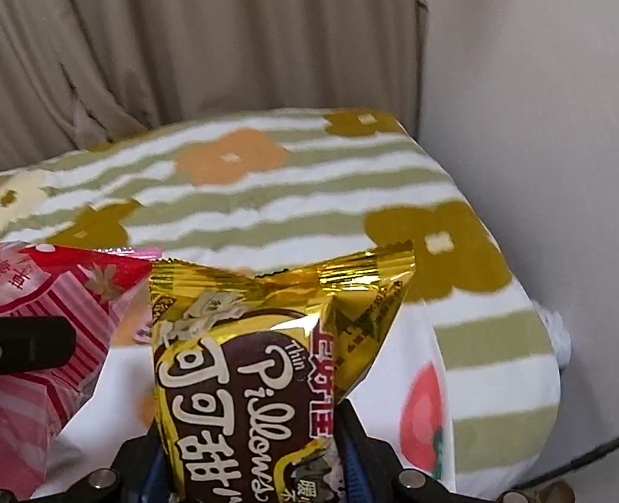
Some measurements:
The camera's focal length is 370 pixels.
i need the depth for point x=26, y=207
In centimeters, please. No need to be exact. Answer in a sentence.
From the viewpoint of this photo, point x=26, y=207 is 79 cm away.

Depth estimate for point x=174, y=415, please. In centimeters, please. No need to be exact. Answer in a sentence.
The distance between the camera and point x=174, y=415 comes out to 8 cm.

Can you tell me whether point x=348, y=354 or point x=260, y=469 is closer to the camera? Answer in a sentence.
Checking point x=348, y=354 against point x=260, y=469, the one with less depth is point x=260, y=469.

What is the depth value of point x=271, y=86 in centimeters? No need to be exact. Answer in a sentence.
The distance between the camera and point x=271, y=86 comes out to 114 cm.

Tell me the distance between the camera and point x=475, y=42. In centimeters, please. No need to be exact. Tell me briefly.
The range from the camera to point x=475, y=42 is 75 cm.

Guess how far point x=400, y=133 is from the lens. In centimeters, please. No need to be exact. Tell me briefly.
Point x=400, y=133 lies at roughly 93 cm from the camera.

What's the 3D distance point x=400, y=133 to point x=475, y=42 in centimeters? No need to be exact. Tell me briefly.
The distance separating point x=400, y=133 and point x=475, y=42 is roughly 34 cm.

